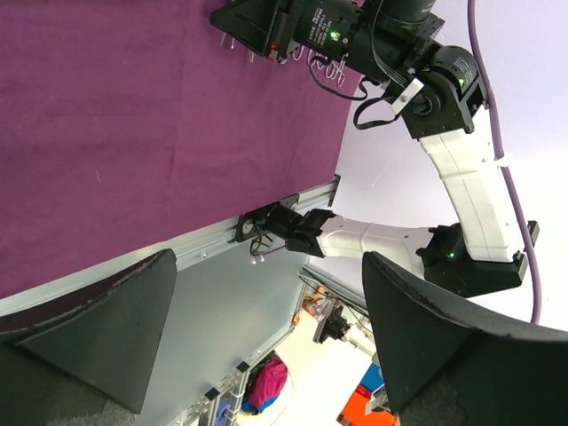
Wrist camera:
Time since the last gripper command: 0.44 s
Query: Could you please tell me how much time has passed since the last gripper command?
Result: It has been 0.44 s since the last gripper command.
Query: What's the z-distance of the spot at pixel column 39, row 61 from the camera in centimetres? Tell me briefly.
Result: 28.9 centimetres from the camera.
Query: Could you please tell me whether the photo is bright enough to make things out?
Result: Yes, the scene is well lit, and the main objects are easy to make out.
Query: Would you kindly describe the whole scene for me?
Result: A wrist camera looks past two dark gripper fingers at a table covered with a maroon cloth. A black and white robot arm reaches over the cloth, where some metal tools with looped handles lie near its gripper. Beyond the table edge there is a pale floor with various colourful items on it.
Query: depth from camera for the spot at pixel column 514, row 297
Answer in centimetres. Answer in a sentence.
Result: Its depth is about 74.8 centimetres.
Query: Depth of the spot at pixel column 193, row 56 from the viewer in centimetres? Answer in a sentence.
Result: The camera is 41.2 centimetres from the spot at pixel column 193, row 56.
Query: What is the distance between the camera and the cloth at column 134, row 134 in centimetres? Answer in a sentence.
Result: I'd estimate 39.1 centimetres.
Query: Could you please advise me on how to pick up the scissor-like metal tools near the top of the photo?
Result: Grip them gently by their looped handles and keep clear of the other ends, which may be sharp.
